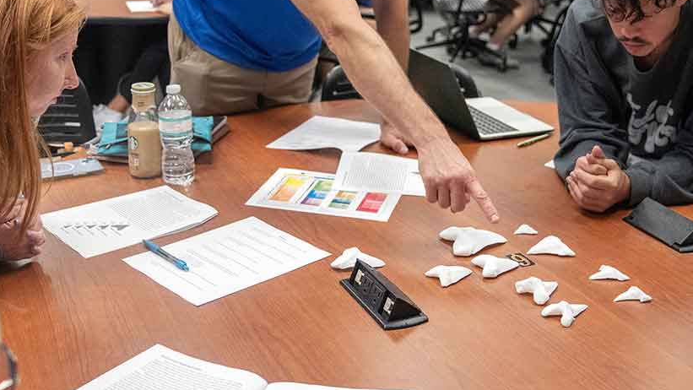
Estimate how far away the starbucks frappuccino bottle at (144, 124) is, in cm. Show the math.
Edge pixels: (144, 82), (144, 178)
Physical span ~ 22.0 cm
Apparent span = 178 - 82 = 96 px
Focal length ~ 890 px
Depth = focal length * physical span / apparent span = 890 * 22.0 / 96 = 204.0 cm
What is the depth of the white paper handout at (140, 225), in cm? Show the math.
Edge pixels: (60, 240), (208, 205)
Physical span ~ 31.2 cm
Apparent span = sqrt((208 - 60)**2 + (240 - 205)**2) = 152 px
Depth = focal length * physical span / apparent span = 890 * 31.2 / 152 = 182.7 cm
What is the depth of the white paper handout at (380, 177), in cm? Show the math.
Edge pixels: (336, 170), (422, 180)
Physical span ~ 20.3 cm
Apparent span = sqrt((422 - 336)**2 + (180 - 170)**2) = 87 px
Depth = focal length * physical span / apparent span = 890 * 20.3 / 87 = 207.7 cm
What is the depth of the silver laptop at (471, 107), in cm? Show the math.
Edge pixels: (410, 51), (546, 135)
Physical span ~ 42.8 cm
Apparent span = sqrt((546 - 410)**2 + (135 - 51)**2) = 160 px
Depth = focal length * physical span / apparent span = 890 * 42.8 / 160 = 238.1 cm
